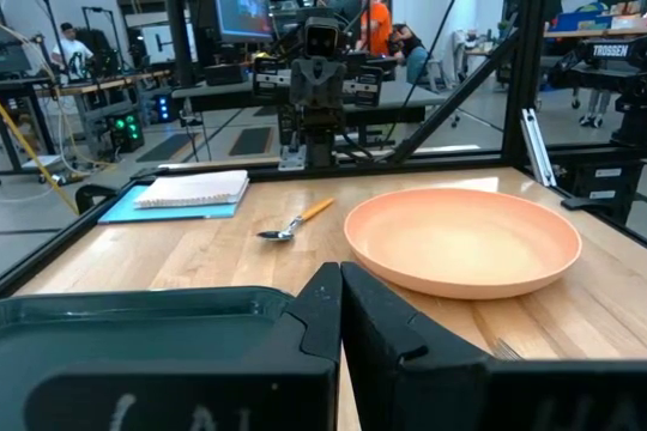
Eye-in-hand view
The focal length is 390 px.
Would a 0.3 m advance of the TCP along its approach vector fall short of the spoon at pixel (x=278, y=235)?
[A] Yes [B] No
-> A
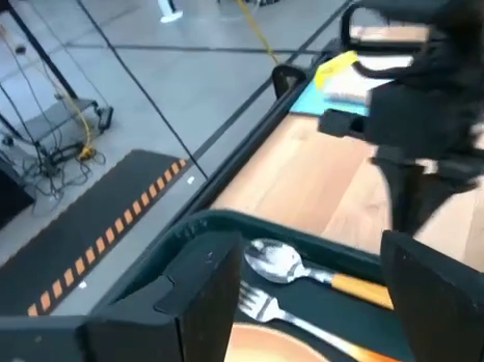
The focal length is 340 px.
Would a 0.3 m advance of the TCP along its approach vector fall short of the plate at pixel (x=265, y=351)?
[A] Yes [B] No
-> B
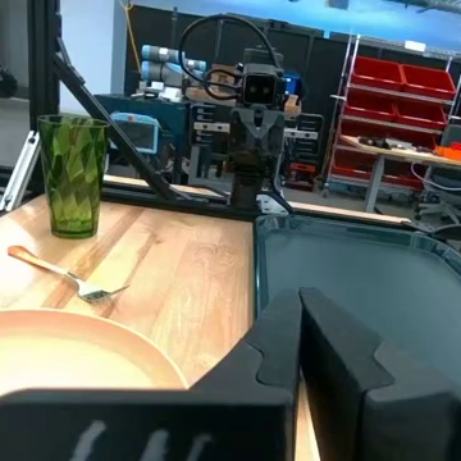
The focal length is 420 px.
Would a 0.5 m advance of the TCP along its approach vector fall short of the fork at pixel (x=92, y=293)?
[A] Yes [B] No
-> B
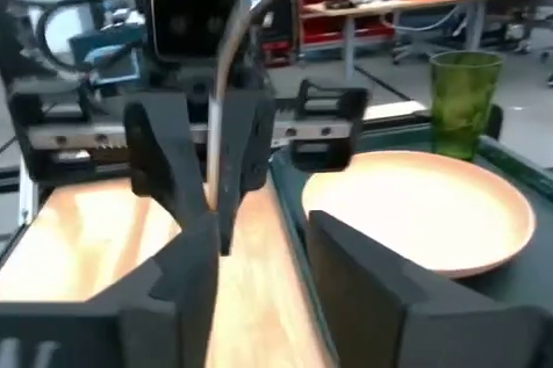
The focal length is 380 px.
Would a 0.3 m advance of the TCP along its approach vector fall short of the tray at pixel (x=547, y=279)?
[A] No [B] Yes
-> A
